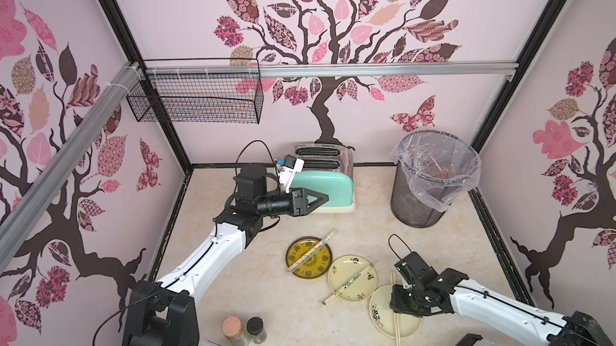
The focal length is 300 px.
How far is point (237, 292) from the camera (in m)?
0.899
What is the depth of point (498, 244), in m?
1.044
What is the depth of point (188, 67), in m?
0.927
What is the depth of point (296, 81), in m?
0.998
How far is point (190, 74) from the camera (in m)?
0.922
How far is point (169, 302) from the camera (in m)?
0.424
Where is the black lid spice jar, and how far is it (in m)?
(255, 327), 0.733 m
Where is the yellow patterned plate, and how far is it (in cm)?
(317, 266), 95.0 cm
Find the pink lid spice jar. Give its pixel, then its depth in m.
(232, 326), 0.729 m
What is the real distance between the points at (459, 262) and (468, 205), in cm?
25.6
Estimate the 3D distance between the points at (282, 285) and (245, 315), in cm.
13.3
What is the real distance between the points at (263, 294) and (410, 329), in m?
0.439
